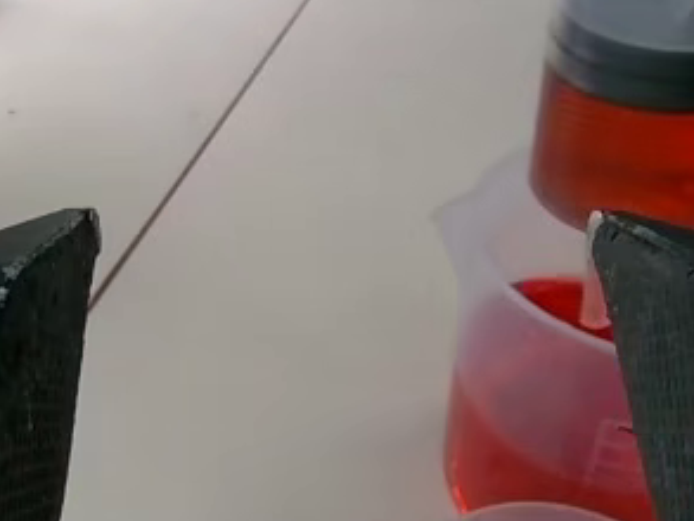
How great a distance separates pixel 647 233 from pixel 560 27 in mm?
114

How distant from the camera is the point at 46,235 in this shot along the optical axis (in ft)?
0.289

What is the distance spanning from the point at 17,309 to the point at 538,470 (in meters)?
0.215

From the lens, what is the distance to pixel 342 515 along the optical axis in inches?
11.88

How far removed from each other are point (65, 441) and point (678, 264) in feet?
0.194

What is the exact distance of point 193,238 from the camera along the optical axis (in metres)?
0.397

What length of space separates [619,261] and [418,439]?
0.230 meters

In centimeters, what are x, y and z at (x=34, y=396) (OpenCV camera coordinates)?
(-2.6, 1.1, 7.8)

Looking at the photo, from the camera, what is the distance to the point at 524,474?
0.889 ft

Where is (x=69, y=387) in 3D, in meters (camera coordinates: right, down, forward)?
(-0.027, 0.012, 0.091)

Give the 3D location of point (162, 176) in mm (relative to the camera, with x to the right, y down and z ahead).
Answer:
(-86, -39, 427)

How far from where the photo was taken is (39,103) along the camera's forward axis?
46.6 cm

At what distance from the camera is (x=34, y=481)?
77mm

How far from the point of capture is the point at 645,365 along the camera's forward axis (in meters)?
0.096

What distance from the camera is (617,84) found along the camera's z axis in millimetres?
193

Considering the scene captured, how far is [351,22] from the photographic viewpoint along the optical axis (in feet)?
1.811
